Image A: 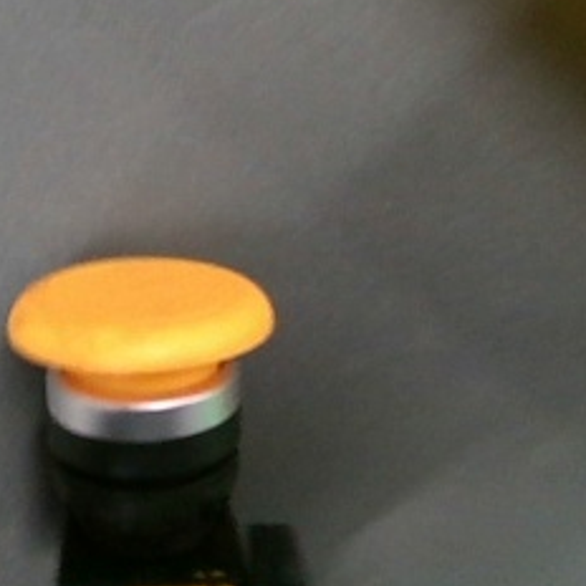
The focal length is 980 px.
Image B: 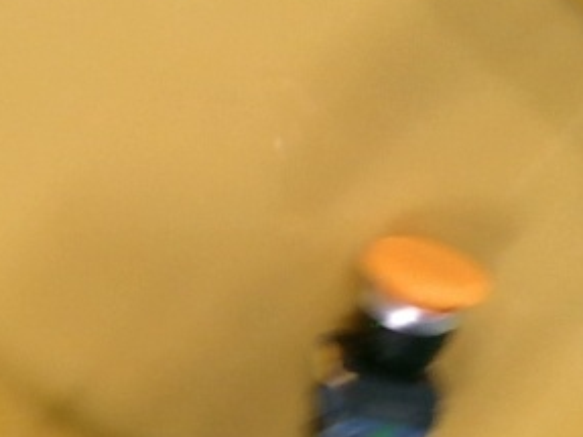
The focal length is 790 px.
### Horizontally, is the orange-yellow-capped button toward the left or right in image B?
Right.

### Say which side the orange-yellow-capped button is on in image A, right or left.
Left.

